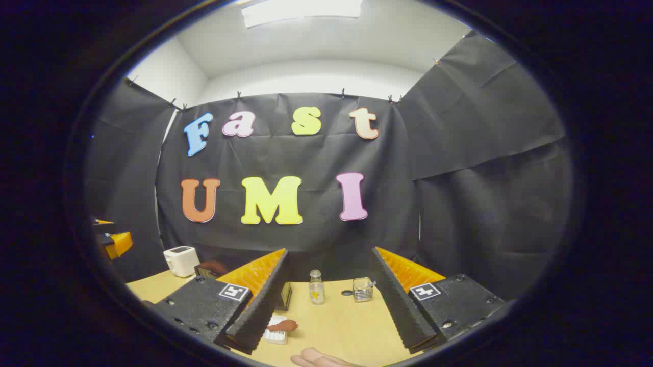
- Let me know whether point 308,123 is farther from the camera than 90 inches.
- No.
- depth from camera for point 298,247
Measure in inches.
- 33 inches.
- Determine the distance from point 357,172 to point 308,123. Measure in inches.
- 19 inches.
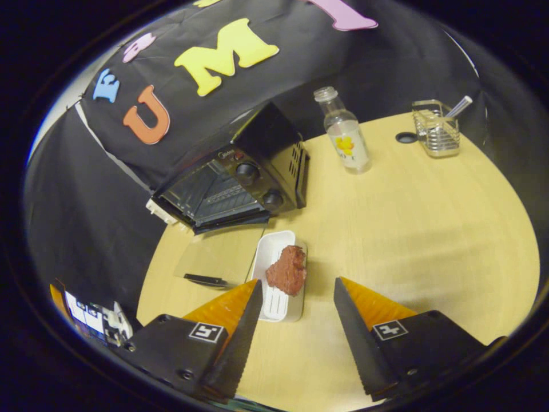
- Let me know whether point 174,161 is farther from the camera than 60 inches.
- No.
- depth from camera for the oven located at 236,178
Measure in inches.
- 12 inches.
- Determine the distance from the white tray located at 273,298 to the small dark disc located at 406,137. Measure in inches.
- 18 inches.
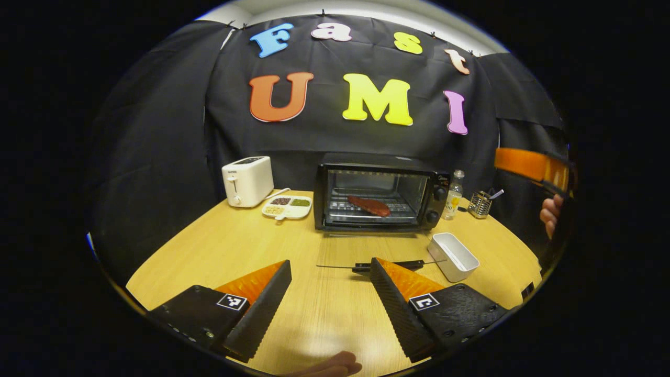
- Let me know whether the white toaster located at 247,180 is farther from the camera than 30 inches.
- No.
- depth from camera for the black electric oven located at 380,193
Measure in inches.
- 22 inches.
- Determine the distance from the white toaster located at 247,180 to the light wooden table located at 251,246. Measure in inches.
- 9 inches.
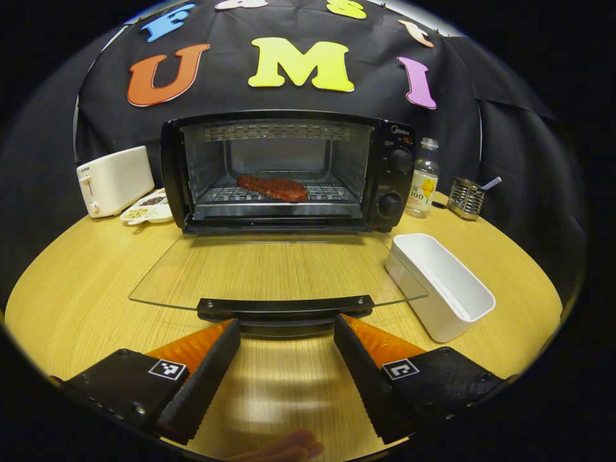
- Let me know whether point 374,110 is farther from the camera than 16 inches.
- Yes.
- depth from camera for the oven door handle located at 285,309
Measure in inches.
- 5 inches.
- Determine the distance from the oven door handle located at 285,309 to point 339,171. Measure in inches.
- 12 inches.
